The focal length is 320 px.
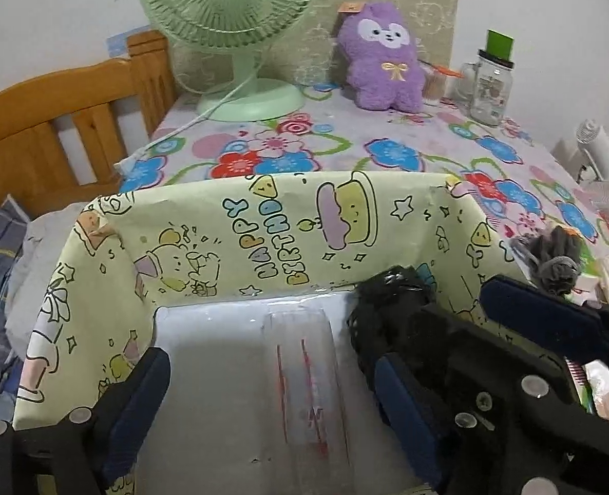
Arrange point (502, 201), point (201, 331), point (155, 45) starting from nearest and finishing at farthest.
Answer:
point (201, 331)
point (502, 201)
point (155, 45)

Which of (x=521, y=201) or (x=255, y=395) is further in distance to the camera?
(x=521, y=201)

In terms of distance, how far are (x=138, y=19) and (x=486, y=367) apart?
65.2 cm

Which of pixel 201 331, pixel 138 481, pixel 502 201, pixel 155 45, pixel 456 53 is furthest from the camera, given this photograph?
pixel 456 53

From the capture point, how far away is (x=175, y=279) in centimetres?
16.2

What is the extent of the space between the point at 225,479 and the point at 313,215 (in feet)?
0.453

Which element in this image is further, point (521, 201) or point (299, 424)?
point (521, 201)

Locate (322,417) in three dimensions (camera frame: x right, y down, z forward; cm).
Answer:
(1.1, 8.5, 14.3)

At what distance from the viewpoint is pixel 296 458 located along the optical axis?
0.427 feet

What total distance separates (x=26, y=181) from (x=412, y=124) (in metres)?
0.848

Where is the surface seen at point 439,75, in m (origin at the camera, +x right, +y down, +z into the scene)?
(0.252, -0.312, 0.477)

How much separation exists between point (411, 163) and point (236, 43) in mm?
257

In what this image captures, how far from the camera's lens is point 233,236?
0.490ft

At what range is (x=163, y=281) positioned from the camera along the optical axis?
16.0cm

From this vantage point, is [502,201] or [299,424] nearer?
[299,424]

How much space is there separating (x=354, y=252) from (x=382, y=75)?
0.396 metres

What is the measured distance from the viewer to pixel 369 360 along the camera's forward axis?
0.481ft

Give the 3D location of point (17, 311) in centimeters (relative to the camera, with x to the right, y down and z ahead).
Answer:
(-37.5, 7.9, 28.1)

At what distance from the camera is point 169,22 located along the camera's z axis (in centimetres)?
27.6

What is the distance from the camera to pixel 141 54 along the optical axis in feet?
1.400

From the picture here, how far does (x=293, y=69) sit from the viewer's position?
1.775 ft

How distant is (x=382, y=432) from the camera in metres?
0.138

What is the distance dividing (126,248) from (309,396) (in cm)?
12.1
